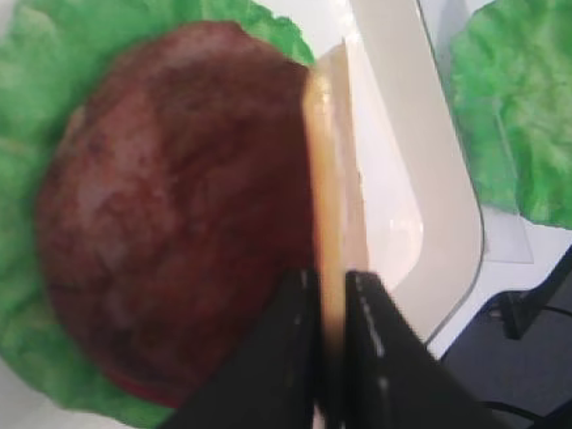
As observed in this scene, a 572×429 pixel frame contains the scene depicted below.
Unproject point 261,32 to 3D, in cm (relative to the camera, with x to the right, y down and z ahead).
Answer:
(-0.7, -5.3, 18.2)

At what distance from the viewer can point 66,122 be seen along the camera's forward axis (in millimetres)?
151

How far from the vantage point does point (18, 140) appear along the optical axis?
143mm

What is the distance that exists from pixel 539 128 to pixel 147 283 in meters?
0.206

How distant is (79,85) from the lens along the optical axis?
153 mm

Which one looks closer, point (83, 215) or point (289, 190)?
point (83, 215)

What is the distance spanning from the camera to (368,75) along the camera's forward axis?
24.9cm

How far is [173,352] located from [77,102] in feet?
0.202

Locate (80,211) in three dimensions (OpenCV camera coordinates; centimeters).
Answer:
(-4.2, -0.1, 13.4)

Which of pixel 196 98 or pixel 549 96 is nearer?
pixel 196 98

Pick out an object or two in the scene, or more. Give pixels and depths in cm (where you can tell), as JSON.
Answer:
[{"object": "cheese", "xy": [331, 165]}, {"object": "patty", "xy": [168, 203], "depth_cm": 14.5}]

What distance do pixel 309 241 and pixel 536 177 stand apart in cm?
16.3

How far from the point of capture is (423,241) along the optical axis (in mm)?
276

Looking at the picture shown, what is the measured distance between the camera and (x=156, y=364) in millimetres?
147

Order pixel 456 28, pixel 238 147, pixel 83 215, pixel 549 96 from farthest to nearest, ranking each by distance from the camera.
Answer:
pixel 456 28, pixel 549 96, pixel 238 147, pixel 83 215

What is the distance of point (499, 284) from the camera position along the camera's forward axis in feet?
1.050

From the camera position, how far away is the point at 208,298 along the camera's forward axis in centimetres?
15.4

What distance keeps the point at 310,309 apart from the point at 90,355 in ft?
0.209
